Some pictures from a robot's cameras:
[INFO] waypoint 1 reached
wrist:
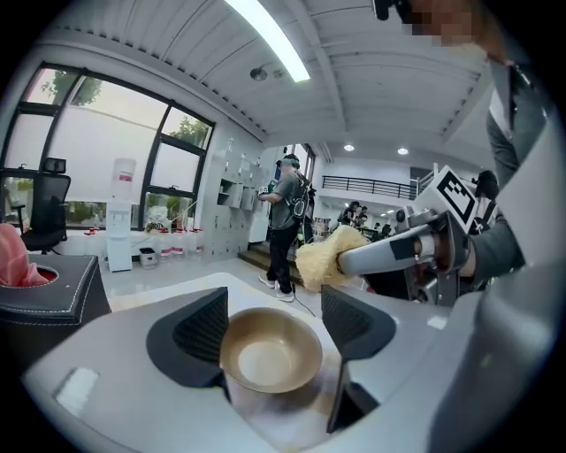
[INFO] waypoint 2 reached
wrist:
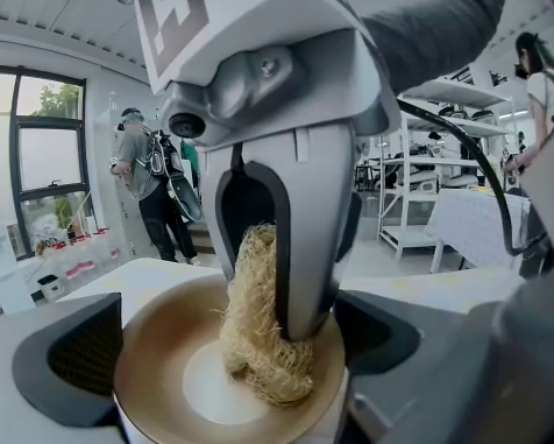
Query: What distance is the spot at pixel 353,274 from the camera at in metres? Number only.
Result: 1.7
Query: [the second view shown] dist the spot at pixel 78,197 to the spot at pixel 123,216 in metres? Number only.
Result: 0.8
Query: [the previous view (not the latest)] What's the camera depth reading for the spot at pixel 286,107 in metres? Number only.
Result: 2.0
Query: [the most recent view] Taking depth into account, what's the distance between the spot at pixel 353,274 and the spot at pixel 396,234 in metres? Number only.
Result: 1.1
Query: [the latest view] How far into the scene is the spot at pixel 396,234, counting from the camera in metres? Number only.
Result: 2.2
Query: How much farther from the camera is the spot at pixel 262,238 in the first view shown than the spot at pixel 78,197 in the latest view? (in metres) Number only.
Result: 1.8
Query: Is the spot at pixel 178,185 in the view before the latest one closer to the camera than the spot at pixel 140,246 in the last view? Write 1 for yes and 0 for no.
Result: 0
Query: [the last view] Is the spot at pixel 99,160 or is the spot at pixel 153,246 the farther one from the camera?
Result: spot at pixel 153,246
